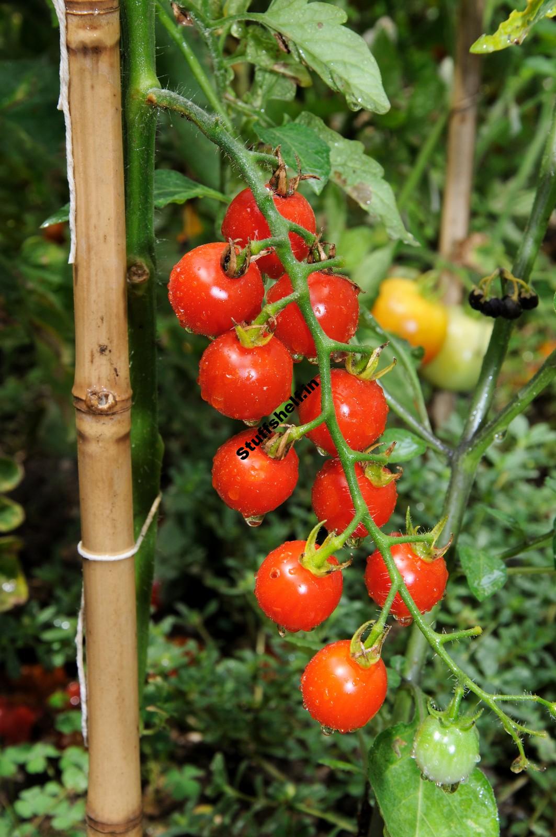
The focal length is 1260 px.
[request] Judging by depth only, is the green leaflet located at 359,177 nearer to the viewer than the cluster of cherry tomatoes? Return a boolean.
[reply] False
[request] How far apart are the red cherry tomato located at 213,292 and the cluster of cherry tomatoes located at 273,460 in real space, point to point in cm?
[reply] Roughly 4.9cm.
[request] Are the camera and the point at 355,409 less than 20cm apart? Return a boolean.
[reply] False
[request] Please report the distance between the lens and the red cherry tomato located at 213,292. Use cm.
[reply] Roughly 34.2cm.
